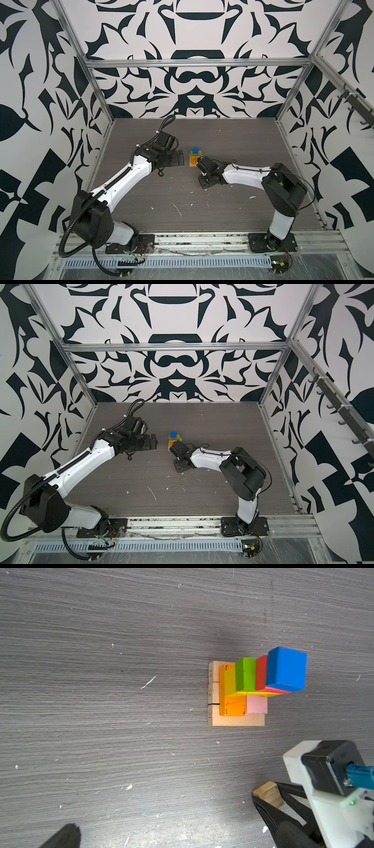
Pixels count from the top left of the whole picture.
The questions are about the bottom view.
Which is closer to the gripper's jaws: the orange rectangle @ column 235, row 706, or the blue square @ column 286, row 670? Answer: blue square
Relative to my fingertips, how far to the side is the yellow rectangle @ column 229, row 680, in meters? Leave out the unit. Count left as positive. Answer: -0.063
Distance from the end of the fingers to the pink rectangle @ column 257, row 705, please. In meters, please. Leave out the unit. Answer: 0.197
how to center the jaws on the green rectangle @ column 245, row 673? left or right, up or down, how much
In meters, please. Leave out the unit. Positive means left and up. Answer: [-0.070, 0.036]
